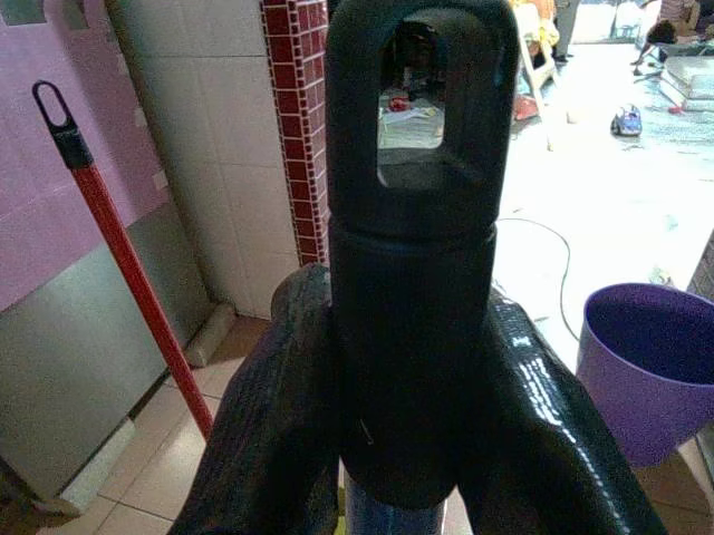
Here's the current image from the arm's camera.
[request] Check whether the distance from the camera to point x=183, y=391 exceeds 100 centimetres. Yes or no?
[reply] no
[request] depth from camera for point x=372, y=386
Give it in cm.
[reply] Maybe 6.7 centimetres.
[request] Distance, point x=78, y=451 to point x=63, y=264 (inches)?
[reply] Roughly 15.3 inches.
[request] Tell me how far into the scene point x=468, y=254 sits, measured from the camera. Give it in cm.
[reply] Estimated at 5.9 centimetres.
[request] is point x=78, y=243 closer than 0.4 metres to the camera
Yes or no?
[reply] no
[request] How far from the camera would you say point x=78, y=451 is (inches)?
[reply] It's about 35.8 inches away.
